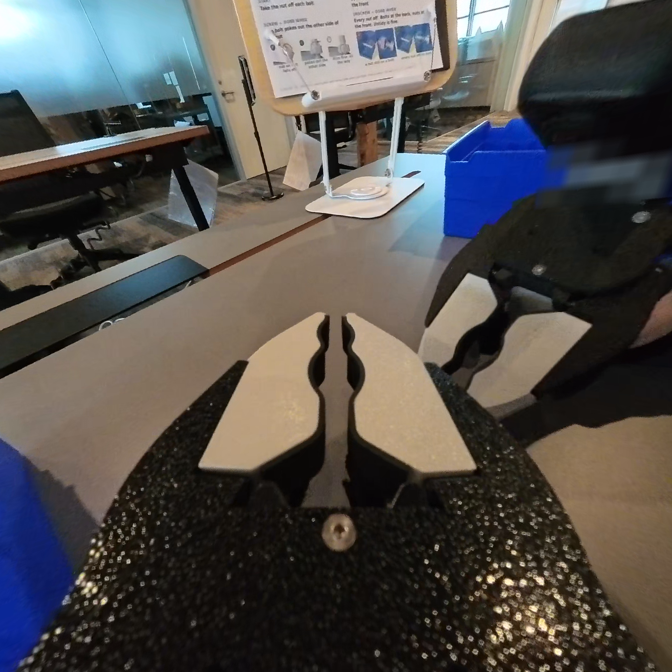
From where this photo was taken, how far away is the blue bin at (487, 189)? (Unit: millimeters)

330 mm from the camera.

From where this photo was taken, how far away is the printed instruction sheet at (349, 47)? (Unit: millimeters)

419 mm from the camera.

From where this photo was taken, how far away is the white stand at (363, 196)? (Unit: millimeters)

539 mm from the camera.

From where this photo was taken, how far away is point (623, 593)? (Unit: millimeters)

126 mm from the camera.

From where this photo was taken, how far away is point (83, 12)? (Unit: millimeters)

2354 mm from the camera.

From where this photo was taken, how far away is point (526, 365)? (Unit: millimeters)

138 mm from the camera.

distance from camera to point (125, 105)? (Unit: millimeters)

That's 2771 mm.

